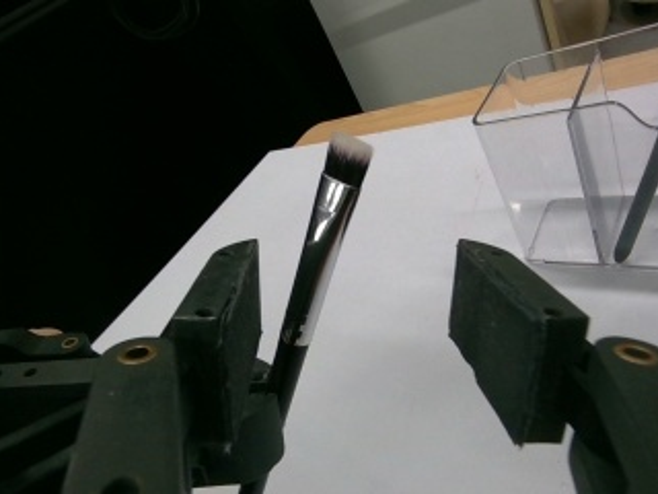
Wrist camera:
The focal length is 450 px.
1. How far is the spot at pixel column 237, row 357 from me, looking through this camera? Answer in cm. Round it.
8 cm
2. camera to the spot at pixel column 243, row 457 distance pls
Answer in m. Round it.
0.11 m
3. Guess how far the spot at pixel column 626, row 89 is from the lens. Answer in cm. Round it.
23 cm
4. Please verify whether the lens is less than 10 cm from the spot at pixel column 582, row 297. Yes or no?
no
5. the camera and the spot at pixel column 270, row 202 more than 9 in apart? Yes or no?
yes
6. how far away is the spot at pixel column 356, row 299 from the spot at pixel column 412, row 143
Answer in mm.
204 mm
